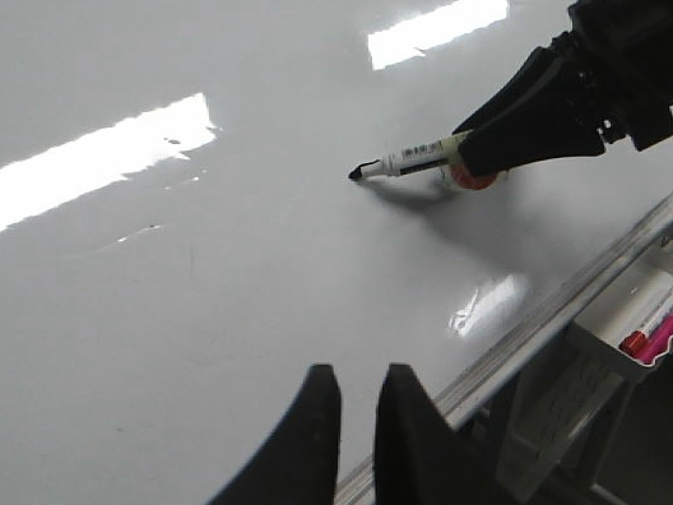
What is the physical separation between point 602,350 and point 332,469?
1.946 feet

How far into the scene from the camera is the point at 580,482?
4.124ft

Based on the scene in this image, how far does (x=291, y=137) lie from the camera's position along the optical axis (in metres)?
0.361

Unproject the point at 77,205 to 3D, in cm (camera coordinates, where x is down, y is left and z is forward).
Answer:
(-2.1, 11.7, 29.0)

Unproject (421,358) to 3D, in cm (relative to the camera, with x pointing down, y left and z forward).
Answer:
(5.8, -4.6, 34.4)

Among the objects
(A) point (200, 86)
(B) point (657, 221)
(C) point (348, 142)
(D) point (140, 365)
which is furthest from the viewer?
(B) point (657, 221)

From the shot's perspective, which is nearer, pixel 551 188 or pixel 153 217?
pixel 153 217

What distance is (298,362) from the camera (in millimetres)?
309

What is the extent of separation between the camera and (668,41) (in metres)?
0.287

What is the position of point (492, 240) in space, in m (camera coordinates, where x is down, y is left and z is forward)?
(-0.008, -0.102, 0.407)

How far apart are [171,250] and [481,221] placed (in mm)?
204

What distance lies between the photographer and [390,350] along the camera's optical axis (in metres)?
0.337

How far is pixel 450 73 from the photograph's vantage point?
450 mm

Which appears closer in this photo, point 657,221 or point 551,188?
point 551,188

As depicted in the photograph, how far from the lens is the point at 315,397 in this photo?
0.317 feet

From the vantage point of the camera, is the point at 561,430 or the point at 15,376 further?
the point at 561,430

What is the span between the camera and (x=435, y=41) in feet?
1.496

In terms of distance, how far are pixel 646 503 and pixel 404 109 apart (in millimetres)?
1213

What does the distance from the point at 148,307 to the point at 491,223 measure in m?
0.229

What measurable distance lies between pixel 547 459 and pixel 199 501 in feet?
2.243

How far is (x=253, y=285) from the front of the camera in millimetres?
313

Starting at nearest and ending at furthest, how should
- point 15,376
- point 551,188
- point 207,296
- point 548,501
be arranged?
point 15,376 → point 207,296 → point 551,188 → point 548,501

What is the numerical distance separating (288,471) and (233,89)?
0.305 meters
